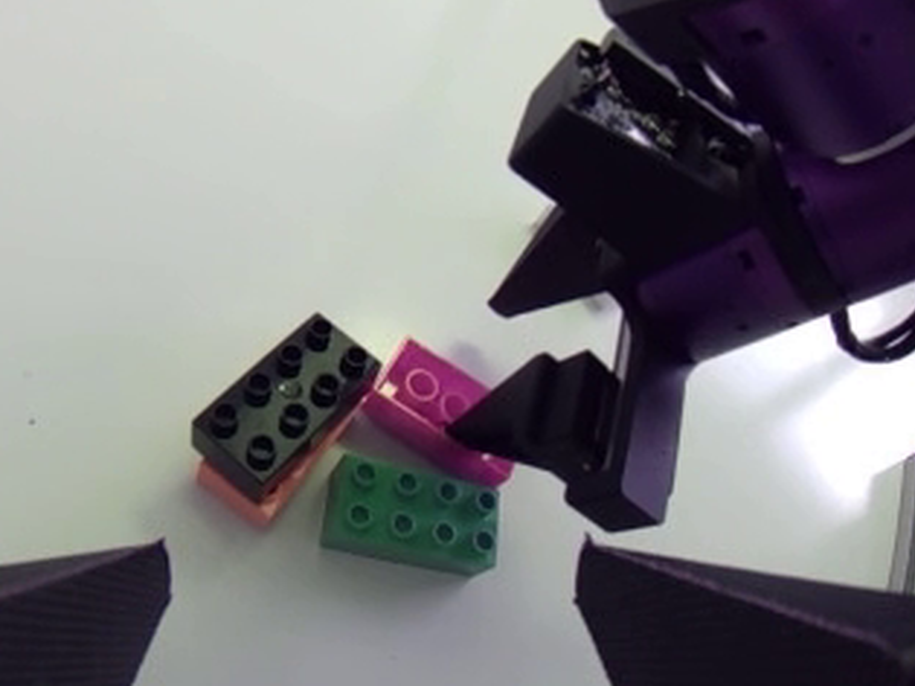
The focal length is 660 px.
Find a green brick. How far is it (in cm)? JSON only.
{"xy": [413, 515], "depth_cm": 23.5}
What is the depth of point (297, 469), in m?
0.23
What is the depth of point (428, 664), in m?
0.23
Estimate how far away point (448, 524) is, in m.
0.23
